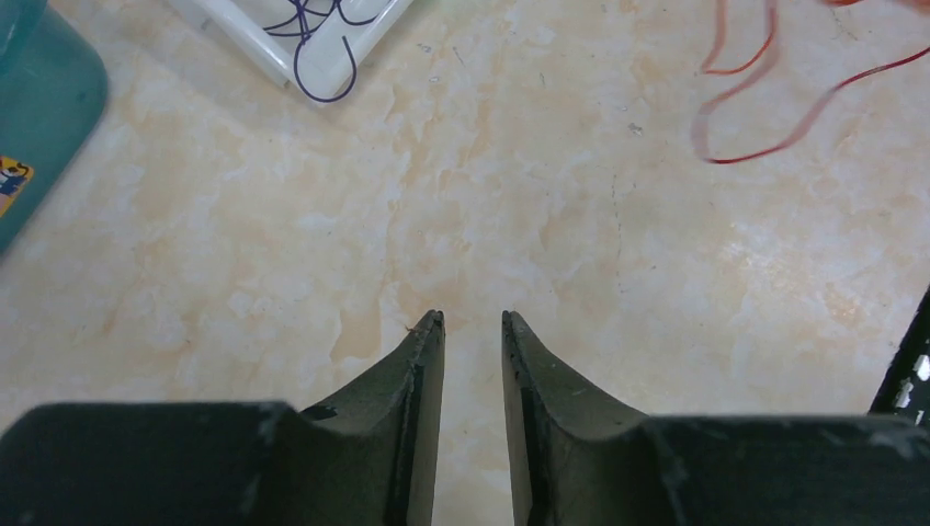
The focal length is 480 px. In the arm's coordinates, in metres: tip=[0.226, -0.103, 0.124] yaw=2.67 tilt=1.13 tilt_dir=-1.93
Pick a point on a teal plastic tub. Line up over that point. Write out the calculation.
Teal plastic tub: at (53, 73)
Spot straight below the gripper: (520, 349)
Offset right in the picture ≈ -0.279 m
Offset up in the picture ≈ 0.169 m
Picture right, in the arm's axes = (cos(yaw), sin(yaw)) = (cos(2.67), sin(2.67)) = (-0.891, 0.454)
Picture up, in the arm's axes = (-sin(yaw), cos(yaw)) = (-0.454, -0.891)
Move = offset right × picture right + offset up × picture up = -0.279 × (-0.891, 0.454) + 0.169 × (-0.454, -0.891) = (0.172, -0.277) m
Target = tip + move = (0.226, -0.103) + (0.172, -0.277) = (0.398, -0.380) m
Distance to move = √(0.172² + (-0.277)²) = 0.326 m
Lined up already (within 0.02 m)? 0.326 ≥ 0.02, so no
